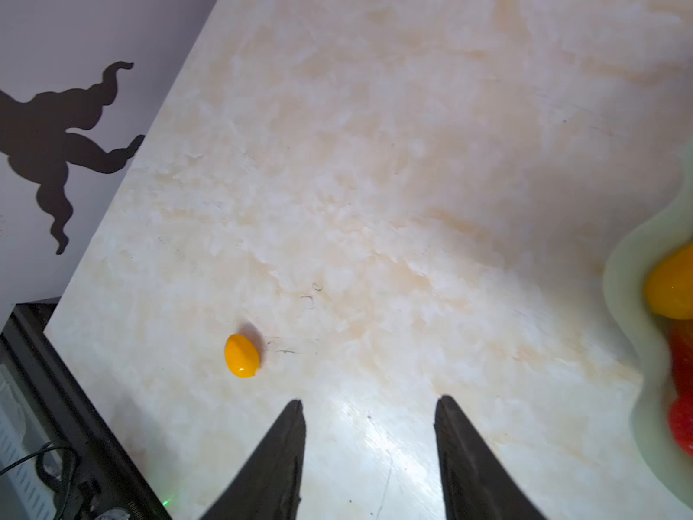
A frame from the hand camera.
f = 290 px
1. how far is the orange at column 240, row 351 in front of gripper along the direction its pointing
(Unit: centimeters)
12.1
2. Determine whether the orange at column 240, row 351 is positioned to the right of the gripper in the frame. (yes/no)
no
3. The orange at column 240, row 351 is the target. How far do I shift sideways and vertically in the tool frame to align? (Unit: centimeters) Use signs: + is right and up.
(-10.6, -9.5)
